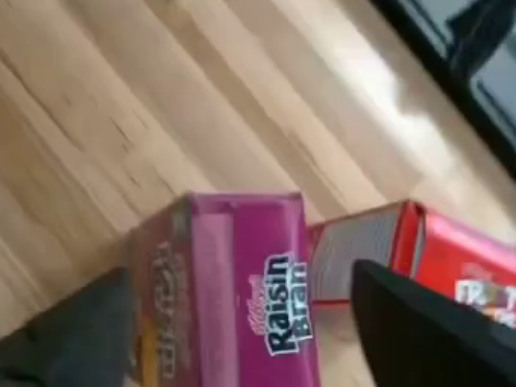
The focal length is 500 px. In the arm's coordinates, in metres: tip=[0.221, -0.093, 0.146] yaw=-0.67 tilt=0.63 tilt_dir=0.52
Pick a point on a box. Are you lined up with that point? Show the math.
Box: at (226, 361)
Spot straight below the gripper: (198, 287)
Error right in the image ≈ 0.008 m
Error up in the image ≈ -0.022 m
Image right, in the arm's axes = (cos(yaw), sin(yaw)) = (cos(-0.67), sin(-0.67)) = (0.784, -0.621)
Image up, in the arm's axes = (-sin(yaw), cos(yaw)) = (0.621, 0.784)
Move = error right × image right + error up × image up = 0.008 × (0.784, -0.621) + (-0.022) × (0.621, 0.784) = (-0.007, -0.022) m
New position = tip + move = (0.221, -0.093) + (-0.007, -0.022) = (0.214, -0.115) m
Length of the move = √((-0.007)² + (-0.022)²) = 0.023 m
Lined up (within 0.02 m)? 0.023 ≥ 0.02, so no
